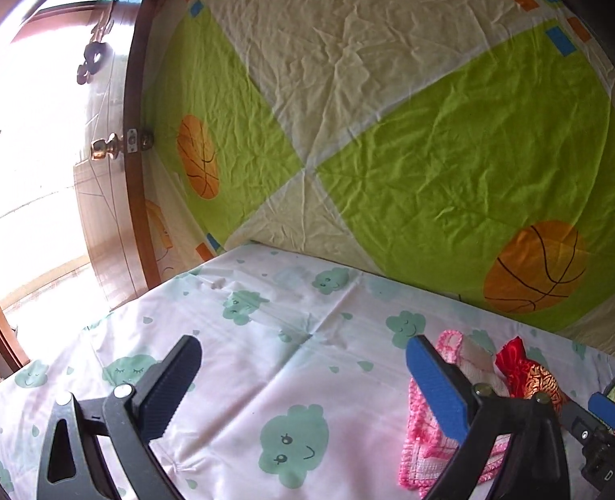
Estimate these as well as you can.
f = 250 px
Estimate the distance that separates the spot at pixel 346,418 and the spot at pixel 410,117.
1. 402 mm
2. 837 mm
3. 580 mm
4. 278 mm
4
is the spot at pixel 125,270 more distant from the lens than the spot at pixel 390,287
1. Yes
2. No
1
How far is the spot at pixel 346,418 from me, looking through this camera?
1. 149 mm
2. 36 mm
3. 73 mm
1
